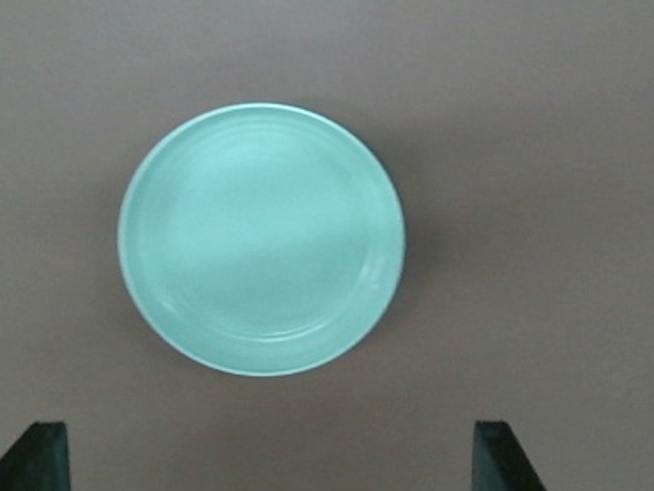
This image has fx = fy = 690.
Could you tell me how far to the left or right the green plate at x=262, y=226 is from the fingers? Tell me briefly.
2.9 cm to the left.
From the tips of the fingers, how far forward along the approach axis is the green plate? Tell me briefly.
Around 33.4 cm forward.
